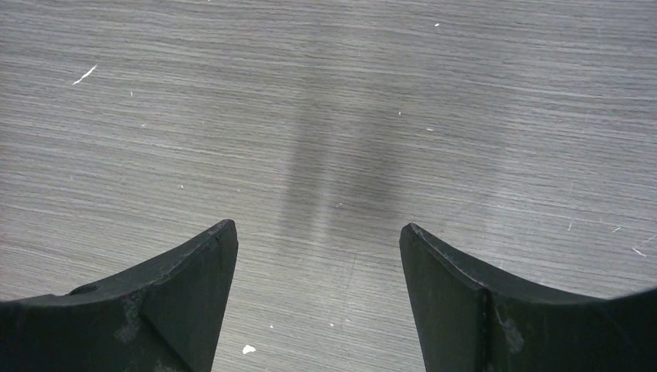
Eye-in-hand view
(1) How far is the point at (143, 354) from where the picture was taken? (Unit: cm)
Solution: 7.3 cm.
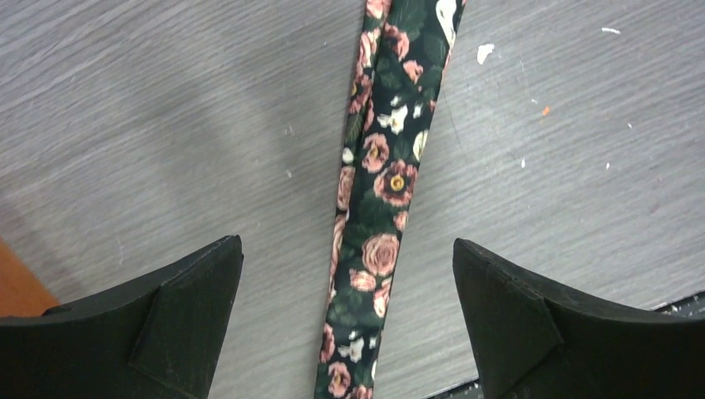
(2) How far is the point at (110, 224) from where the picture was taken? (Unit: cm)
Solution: 19.2 cm.
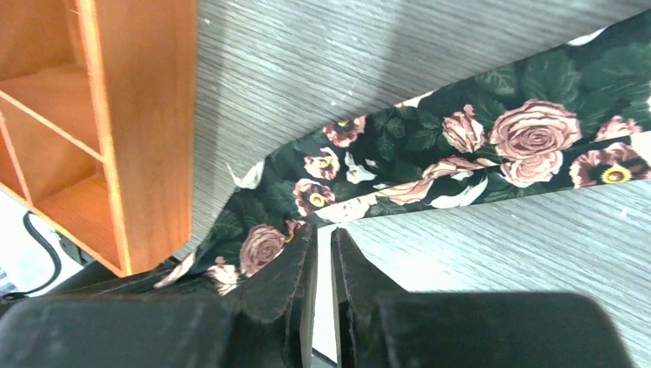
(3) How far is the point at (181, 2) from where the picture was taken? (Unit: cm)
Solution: 15.5 cm.
